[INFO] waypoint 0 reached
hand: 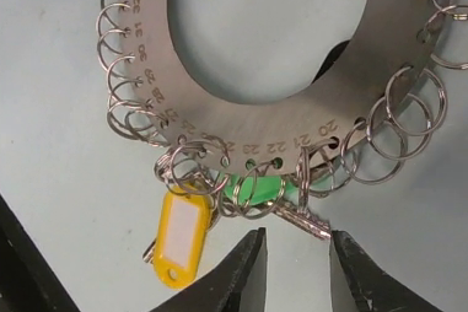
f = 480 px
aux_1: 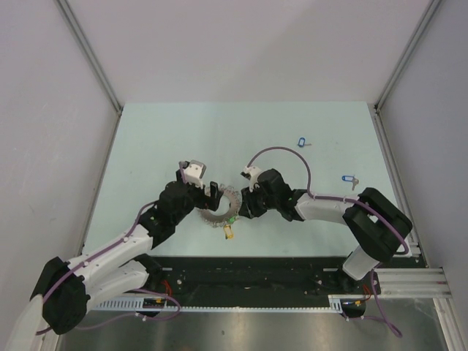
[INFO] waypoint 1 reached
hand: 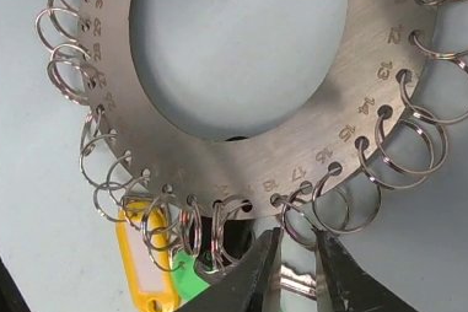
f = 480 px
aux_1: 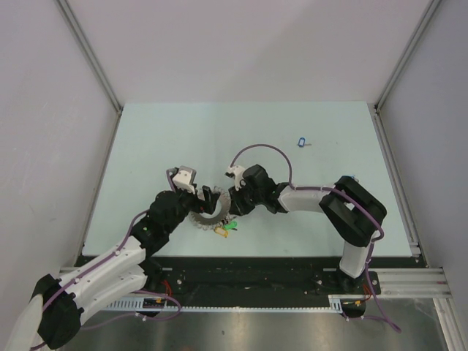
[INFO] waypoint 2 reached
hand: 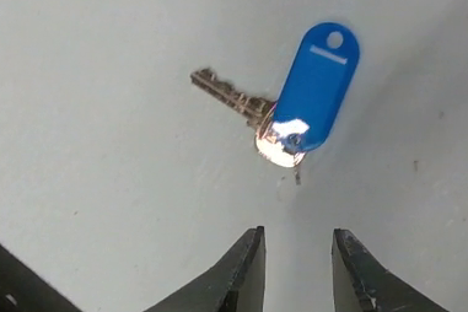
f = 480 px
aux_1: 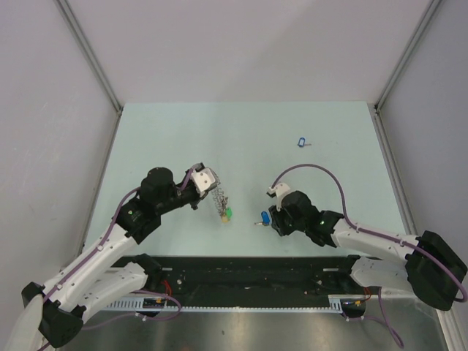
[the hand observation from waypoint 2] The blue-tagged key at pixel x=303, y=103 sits 0.179 meters from the camera.
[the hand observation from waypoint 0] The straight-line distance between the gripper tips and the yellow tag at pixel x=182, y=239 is 0.084 meters.
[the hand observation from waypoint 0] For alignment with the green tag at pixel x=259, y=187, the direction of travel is left.
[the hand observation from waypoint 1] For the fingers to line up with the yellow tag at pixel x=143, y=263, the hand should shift 0.065 meters left.
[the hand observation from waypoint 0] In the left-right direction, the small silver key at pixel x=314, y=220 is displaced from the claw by 0.006 meters right.
